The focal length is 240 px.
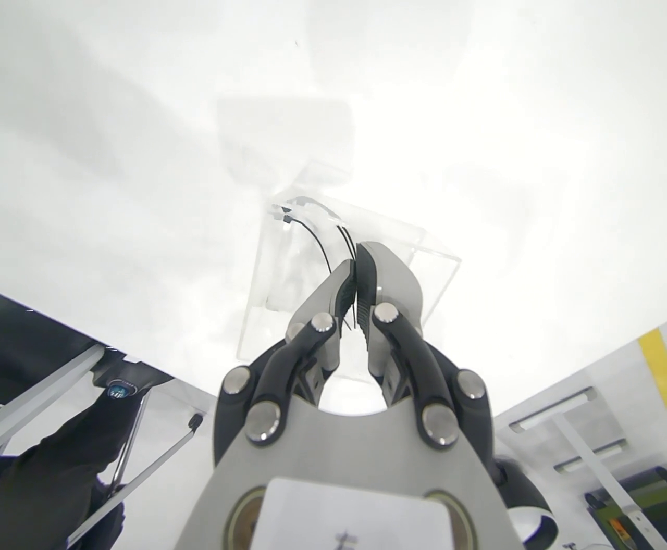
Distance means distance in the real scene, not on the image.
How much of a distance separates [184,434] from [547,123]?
6.107ft

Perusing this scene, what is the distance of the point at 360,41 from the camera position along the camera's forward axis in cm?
10.9

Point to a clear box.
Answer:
[436,254]

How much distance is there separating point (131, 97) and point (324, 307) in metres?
0.14

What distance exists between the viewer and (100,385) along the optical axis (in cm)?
62.5

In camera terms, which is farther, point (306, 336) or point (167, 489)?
point (167, 489)

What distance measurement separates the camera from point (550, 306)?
0.18 m

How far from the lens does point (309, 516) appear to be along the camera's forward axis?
46 mm

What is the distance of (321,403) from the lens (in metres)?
0.22

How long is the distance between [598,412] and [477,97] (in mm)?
2095

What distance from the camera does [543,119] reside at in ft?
0.42

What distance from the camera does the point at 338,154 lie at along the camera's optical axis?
5.09 inches

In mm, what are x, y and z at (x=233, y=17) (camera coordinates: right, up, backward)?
(-53, 107, -103)

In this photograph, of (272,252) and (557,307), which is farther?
(557,307)

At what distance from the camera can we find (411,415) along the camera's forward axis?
0.198ft

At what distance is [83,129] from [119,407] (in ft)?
2.92

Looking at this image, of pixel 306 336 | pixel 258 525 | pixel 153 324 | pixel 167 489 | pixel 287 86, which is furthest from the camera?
pixel 167 489

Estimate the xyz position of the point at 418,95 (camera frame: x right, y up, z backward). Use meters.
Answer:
(0.034, 0.084, -0.120)
